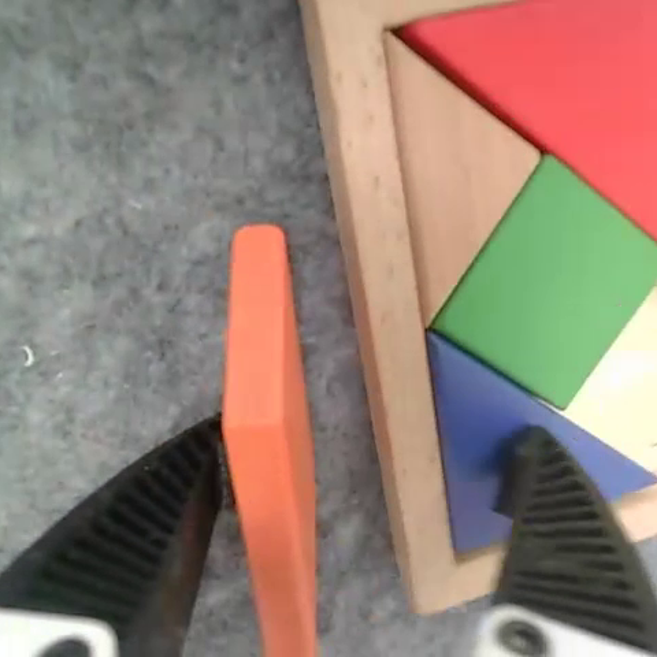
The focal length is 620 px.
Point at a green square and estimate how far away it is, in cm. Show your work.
Location: (552, 281)
Endpoints: (498, 371), (609, 204)
Apparent size = √((609 - 498)² + (371 - 204)²) = 201 px
Real size ≈ 3.7 cm
Depth = focal length × real size / apparent size = 620 × 3.7 / 201 = 11.4 cm
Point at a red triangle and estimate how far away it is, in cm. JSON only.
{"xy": [572, 96], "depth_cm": 10.8}
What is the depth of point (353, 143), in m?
0.102
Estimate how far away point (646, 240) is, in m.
0.121
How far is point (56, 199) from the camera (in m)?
0.099
